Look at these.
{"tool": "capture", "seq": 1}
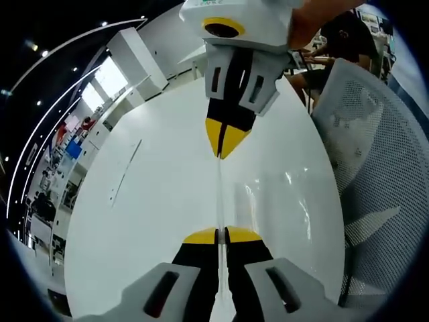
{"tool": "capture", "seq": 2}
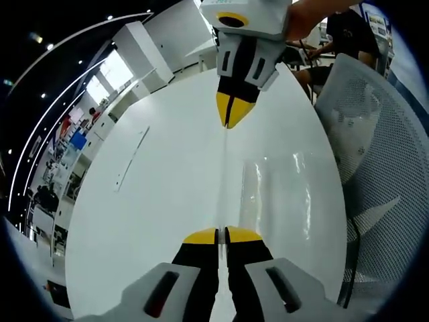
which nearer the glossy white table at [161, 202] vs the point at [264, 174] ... the point at [264, 174]
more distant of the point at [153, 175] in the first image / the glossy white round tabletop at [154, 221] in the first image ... the point at [153, 175] in the first image
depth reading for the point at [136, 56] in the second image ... 262cm
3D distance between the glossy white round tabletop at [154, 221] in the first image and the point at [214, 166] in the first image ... 18cm
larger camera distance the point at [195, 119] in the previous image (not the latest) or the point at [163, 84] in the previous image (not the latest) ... the point at [163, 84] in the previous image (not the latest)
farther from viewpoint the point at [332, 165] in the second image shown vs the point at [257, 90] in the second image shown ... the point at [332, 165] in the second image shown
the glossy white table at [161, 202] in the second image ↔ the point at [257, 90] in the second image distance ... 28cm
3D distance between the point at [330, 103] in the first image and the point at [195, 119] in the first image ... 38cm
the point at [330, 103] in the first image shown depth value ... 21cm
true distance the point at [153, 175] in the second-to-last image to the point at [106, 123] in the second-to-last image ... 319cm
